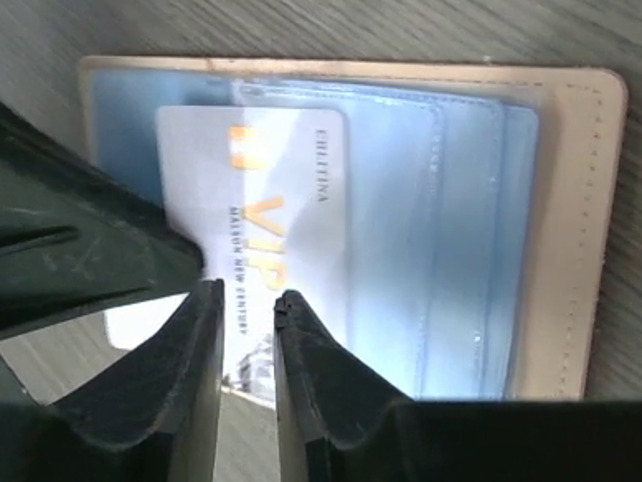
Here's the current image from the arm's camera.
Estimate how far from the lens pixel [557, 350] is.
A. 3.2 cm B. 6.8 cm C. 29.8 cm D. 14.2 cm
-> D.
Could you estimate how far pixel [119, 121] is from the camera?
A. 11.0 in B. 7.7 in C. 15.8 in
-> B.
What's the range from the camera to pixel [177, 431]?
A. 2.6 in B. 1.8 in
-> A.
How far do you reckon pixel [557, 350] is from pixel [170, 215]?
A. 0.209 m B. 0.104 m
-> B.
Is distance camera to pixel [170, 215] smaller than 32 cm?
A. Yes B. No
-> A.
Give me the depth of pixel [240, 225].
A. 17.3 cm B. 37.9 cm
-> A.
